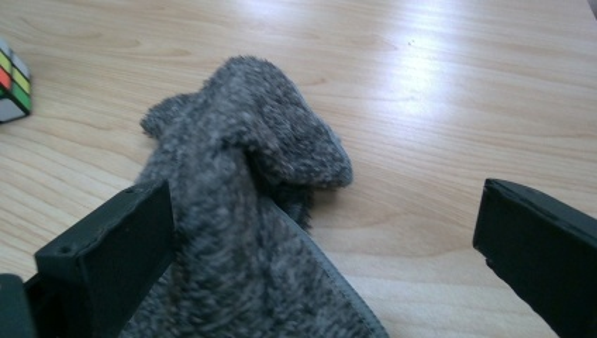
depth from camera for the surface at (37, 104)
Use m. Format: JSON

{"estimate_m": 0.216}

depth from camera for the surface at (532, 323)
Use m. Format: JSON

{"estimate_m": 0.129}

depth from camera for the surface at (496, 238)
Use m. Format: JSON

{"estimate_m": 0.080}

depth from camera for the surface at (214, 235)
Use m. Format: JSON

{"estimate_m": 0.097}

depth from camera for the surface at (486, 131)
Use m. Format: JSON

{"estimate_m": 0.198}

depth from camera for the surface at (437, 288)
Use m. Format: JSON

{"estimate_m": 0.138}

